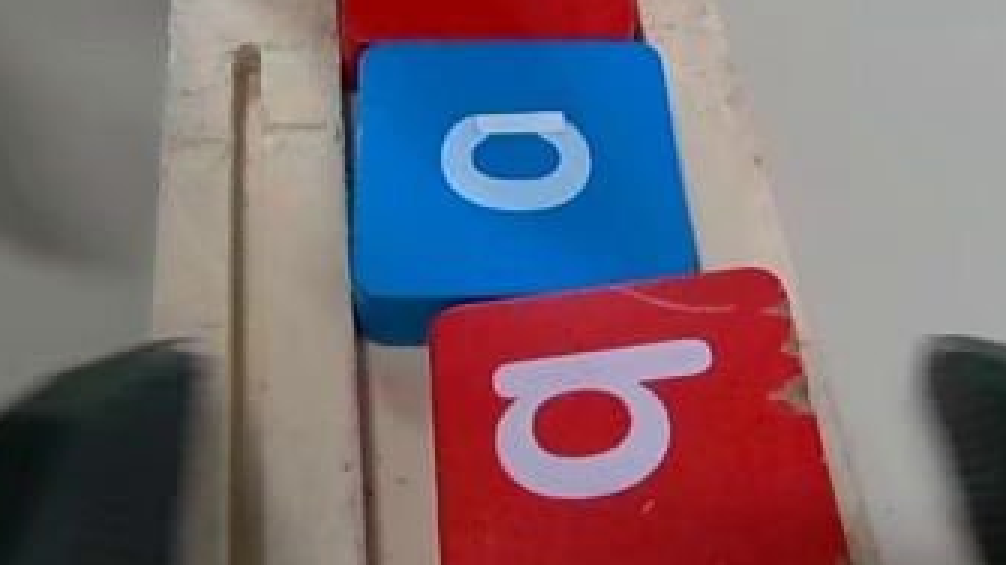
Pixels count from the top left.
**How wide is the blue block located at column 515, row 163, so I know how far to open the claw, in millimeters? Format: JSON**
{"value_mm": 31}

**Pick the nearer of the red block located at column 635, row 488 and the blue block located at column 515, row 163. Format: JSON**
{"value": "red block"}

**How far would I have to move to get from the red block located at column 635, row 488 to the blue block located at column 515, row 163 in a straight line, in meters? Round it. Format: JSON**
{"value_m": 0.03}

